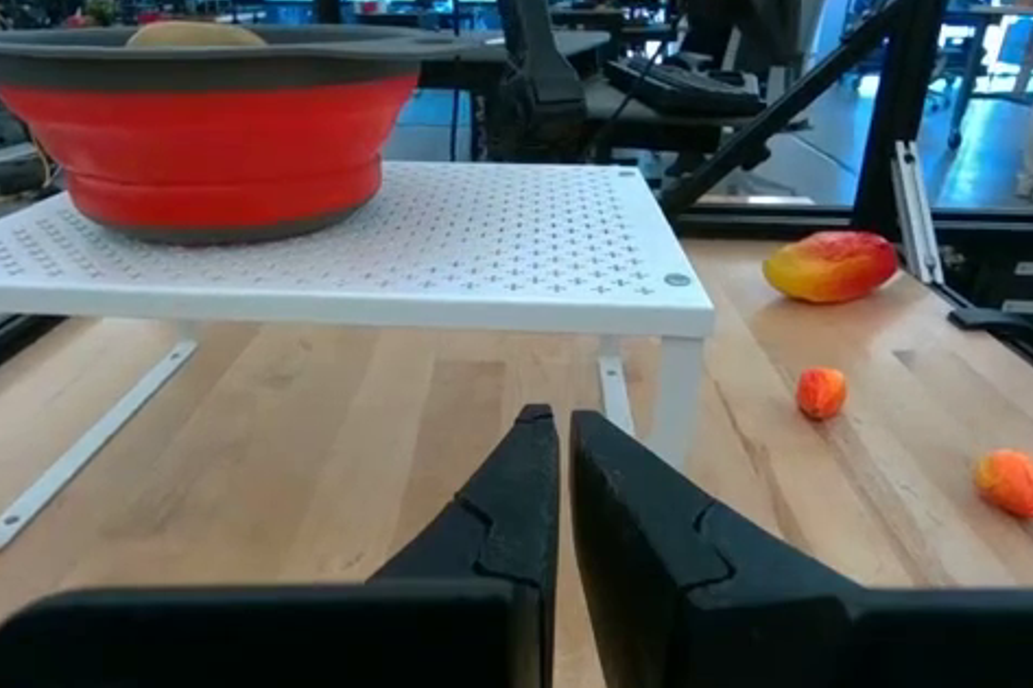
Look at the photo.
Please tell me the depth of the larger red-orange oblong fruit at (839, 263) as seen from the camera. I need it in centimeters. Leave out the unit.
57.4
